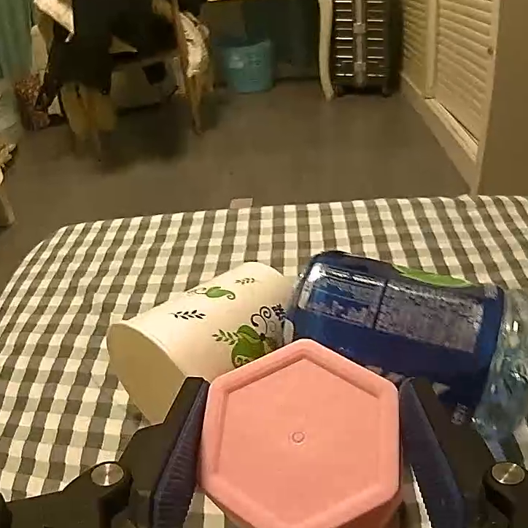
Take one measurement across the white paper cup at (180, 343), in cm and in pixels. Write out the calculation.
Actual span ≈ 9.4 cm
Endpoints: (120, 382), (286, 277)
Span in pixels = sqrt((286 - 120)^2 + (382 - 277)^2) = 196 px
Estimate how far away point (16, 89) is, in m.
2.111
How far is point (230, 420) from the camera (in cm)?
10.3
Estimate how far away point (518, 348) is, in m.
0.148
